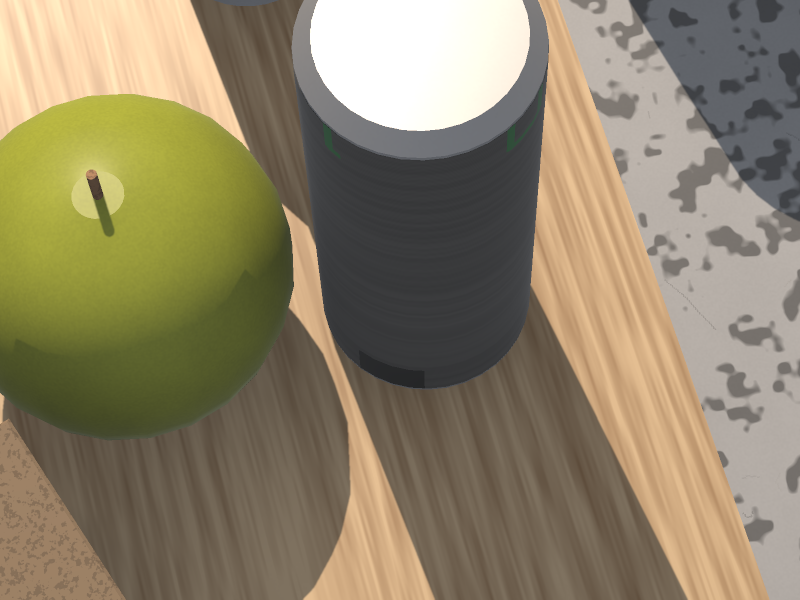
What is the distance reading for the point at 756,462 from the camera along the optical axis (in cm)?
56.3

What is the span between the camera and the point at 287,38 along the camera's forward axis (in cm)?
61.5

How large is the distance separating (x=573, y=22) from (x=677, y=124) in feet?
0.137

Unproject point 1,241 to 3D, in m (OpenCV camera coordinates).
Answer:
(-0.091, -0.013, 0.512)

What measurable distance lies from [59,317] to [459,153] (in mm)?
109

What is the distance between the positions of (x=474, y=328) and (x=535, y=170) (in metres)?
0.058

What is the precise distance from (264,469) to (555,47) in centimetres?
14.3

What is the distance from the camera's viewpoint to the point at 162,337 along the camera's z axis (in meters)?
0.510

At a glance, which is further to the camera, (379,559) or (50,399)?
(379,559)

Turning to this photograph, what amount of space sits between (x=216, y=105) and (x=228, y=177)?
0.088 m

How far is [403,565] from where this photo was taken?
1.815 feet

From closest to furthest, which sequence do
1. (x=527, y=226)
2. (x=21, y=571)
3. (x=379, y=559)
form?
(x=21, y=571)
(x=527, y=226)
(x=379, y=559)

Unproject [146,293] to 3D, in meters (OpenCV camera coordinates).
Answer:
(-0.057, -0.001, 0.506)

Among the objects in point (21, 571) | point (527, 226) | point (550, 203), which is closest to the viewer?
point (21, 571)

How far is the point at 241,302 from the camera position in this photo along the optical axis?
51.9 centimetres

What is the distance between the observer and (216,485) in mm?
563

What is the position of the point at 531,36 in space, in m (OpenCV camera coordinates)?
(0.027, -0.054, 0.459)

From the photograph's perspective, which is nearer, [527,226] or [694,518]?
[527,226]

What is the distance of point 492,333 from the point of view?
54.9 centimetres

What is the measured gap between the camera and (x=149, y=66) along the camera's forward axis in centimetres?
61.2

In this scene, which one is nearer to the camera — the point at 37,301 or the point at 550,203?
the point at 37,301

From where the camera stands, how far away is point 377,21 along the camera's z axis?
18.15 inches

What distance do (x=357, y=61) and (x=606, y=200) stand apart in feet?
0.495
